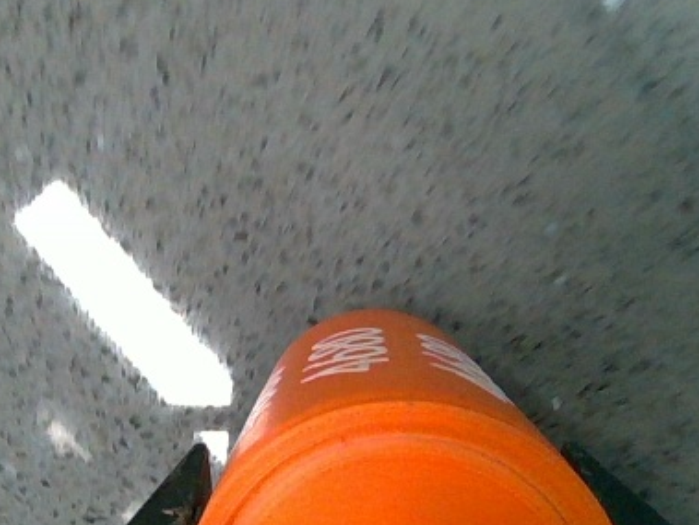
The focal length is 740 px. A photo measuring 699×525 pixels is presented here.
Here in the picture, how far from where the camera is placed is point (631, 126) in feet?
0.55

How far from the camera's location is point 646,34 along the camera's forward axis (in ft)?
0.55

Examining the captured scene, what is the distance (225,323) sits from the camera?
0.16 meters

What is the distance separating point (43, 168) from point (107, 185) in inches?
0.61

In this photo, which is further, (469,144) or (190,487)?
(469,144)

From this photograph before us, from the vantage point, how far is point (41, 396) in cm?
16.3

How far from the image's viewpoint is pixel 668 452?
0.17 meters

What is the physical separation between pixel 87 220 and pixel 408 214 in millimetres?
73

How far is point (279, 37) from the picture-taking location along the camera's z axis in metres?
0.17

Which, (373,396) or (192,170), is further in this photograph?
(192,170)

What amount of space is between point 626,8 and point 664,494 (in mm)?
109

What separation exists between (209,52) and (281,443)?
0.12 meters

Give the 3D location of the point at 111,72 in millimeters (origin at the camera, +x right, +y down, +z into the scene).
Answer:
(-54, -43, 165)

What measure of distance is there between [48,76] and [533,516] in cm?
14.4

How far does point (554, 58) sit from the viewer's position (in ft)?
0.55

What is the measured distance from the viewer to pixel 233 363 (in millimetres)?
164

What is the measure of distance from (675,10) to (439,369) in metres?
0.12

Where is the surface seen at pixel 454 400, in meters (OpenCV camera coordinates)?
(0.011, 0.014, 0.076)

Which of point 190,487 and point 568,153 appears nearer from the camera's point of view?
point 190,487

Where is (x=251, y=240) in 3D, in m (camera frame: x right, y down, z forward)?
(-0.022, -0.005, 0.166)

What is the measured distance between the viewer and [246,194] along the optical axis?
16.6cm
